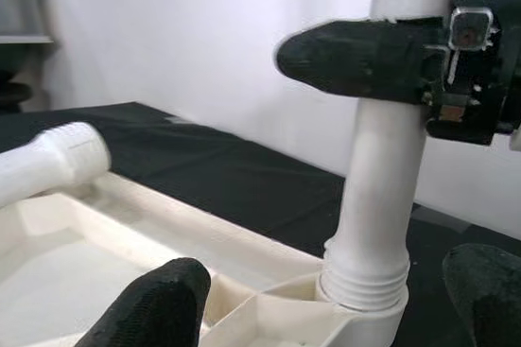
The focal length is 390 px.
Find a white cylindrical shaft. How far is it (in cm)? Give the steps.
Pixel: (67, 155)
Edges: (40, 134), (55, 186)
Apparent size = sqrt((55 - 40)**2 + (186 - 134)**2) = 54 px
True size ~ 4.8 cm
Depth = focal length * true size / apparent size = 390 * 4.8 / 54 = 34.7 cm
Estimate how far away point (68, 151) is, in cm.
34.7
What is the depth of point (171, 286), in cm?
8.0
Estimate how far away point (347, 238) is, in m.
0.23
